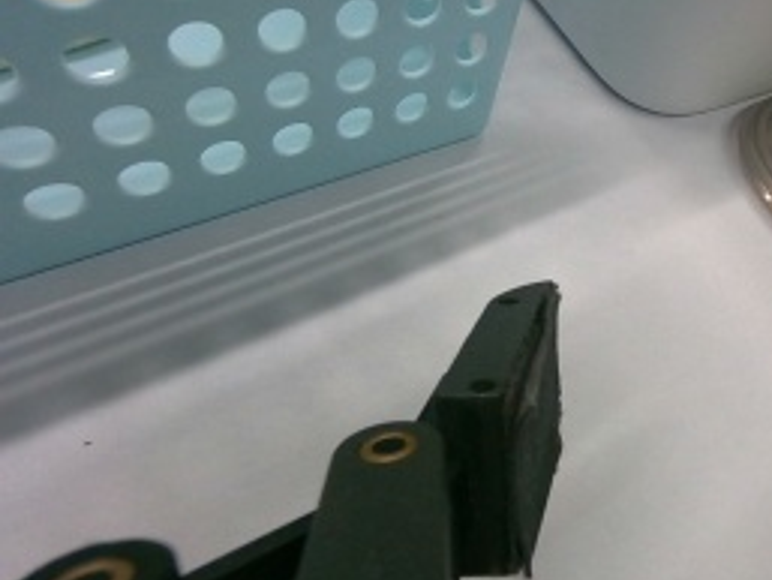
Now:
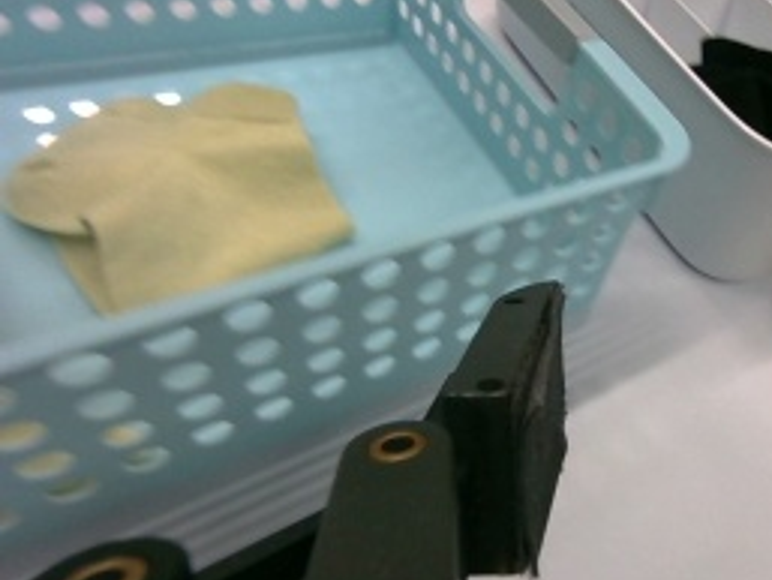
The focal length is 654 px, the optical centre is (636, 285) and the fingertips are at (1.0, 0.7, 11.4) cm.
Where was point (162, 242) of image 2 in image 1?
out of view
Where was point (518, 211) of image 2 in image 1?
out of view
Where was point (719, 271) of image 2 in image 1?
[650, 101]
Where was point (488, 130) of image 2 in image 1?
out of view
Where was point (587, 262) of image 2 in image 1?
[464, 55]
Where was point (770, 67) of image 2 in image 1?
out of view
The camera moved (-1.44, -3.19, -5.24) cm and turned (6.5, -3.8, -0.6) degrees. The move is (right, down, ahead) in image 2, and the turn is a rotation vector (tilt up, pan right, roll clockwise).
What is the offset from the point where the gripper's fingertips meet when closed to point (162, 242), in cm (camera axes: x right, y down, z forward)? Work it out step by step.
Same point in image 1: out of view, so can't triangulate
Depth by eye ≈ 19.8 cm
Right of the camera = (x - centre x) × depth / focal length = (162 - 636) × 19.8 / 654 = -14.4 cm
Down from the camera = (y - centre y) × depth / focal length = (242 - 285) × 19.8 / 654 = -1.3 cm
Offset = (right, down, depth) - fingertips = (-14.4, -1.3, 19.8) - (1.0, 0.7, 11.4) = (-15.4, -2.0, 8.4) cm
Between the fingers? no
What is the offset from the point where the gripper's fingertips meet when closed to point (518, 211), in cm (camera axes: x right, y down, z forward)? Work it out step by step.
Same point in image 1: out of view, so can't triangulate
Depth by eye ≈ 16.5 cm
Right of the camera = (x - centre x) × depth / focal length = (518 - 636) × 16.5 / 654 = -3.0 cm
Down from the camera = (y - centre y) × depth / focal length = (211 - 285) × 16.5 / 654 = -1.9 cm
Offset = (right, down, depth) - fingertips = (-3.0, -1.9, 16.5) - (1.0, 0.7, 11.4) = (-4.0, -2.6, 5.1) cm
Between the fingers? no
